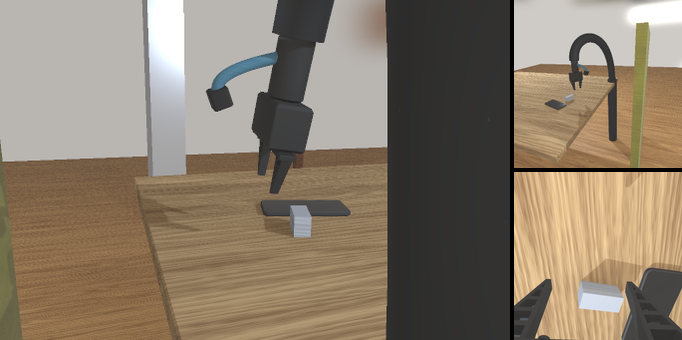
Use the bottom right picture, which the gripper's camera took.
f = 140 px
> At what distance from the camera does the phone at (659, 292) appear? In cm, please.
roughly 22.3 cm
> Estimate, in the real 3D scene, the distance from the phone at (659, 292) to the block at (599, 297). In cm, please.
roughly 10.1 cm
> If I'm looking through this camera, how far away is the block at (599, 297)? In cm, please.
roughly 17.9 cm
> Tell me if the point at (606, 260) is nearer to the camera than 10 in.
yes
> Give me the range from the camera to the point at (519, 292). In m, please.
roughly 0.187 m
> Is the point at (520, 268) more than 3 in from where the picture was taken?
yes
